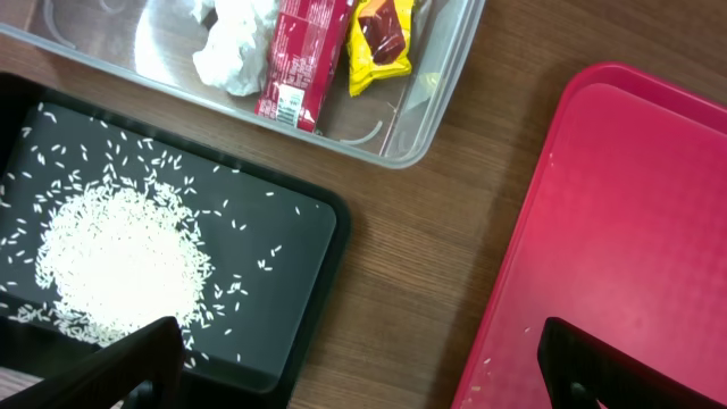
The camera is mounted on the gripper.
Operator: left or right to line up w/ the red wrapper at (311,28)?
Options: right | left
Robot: left
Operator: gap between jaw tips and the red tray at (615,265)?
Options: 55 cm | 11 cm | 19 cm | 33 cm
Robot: 33 cm
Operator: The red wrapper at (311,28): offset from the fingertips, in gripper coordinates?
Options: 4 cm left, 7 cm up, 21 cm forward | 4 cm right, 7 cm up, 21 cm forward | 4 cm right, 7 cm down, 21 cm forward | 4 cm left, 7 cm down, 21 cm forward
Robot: 4 cm left, 7 cm up, 21 cm forward
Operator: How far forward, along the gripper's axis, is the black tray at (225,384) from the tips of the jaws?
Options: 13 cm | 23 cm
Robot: 13 cm
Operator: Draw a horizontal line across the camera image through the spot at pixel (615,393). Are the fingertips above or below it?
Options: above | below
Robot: above
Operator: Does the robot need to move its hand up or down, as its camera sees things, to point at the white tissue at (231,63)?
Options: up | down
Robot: up
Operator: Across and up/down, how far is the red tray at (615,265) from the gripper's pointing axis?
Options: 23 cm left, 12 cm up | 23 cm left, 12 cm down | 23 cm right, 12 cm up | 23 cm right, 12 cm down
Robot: 23 cm right, 12 cm down
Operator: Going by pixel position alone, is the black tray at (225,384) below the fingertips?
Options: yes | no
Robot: yes
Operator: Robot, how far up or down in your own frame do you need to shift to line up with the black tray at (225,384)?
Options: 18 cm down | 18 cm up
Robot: 18 cm down
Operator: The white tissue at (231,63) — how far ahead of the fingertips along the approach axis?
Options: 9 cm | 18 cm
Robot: 18 cm
